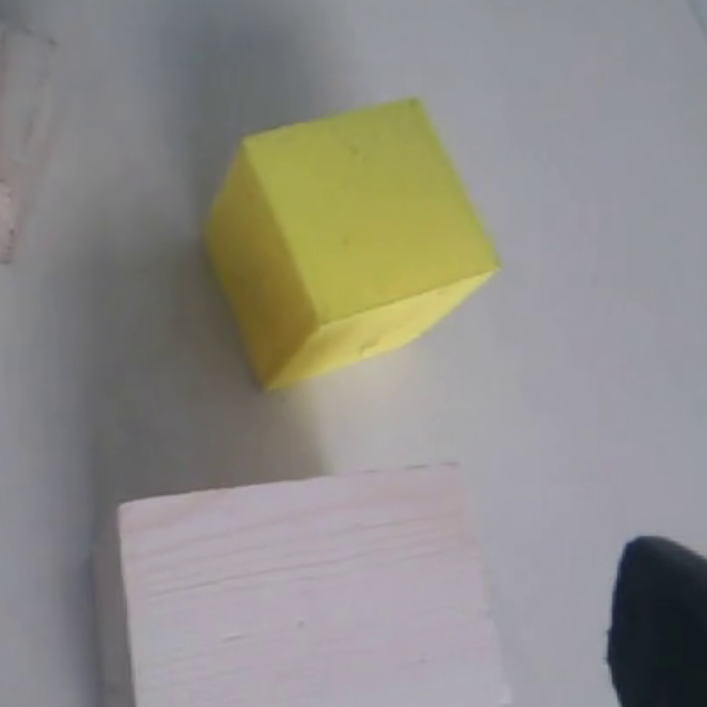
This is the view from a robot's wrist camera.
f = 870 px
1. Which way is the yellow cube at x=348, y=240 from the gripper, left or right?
right
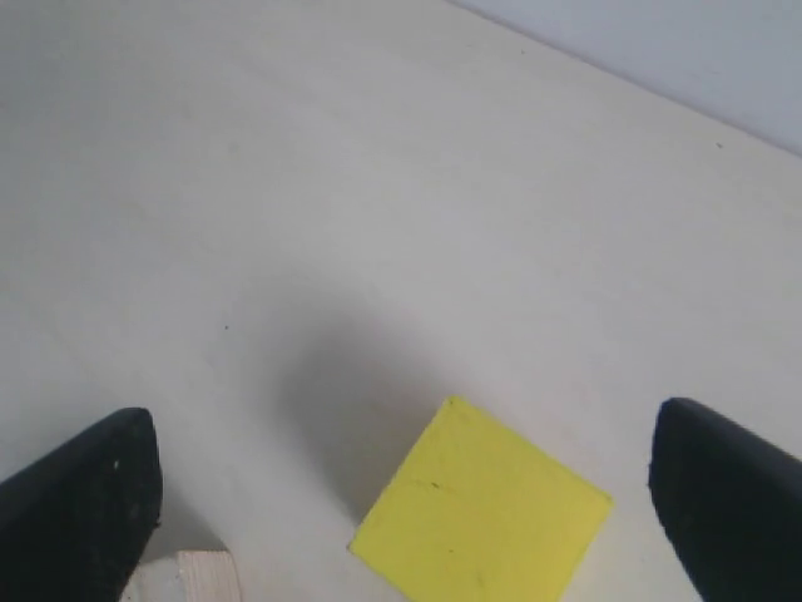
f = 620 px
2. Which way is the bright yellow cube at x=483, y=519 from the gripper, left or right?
right
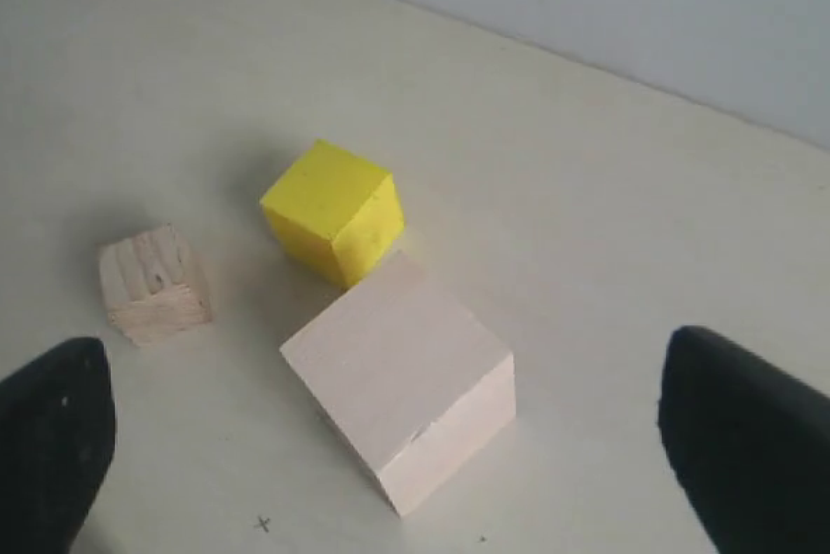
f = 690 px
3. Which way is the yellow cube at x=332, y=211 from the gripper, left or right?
left
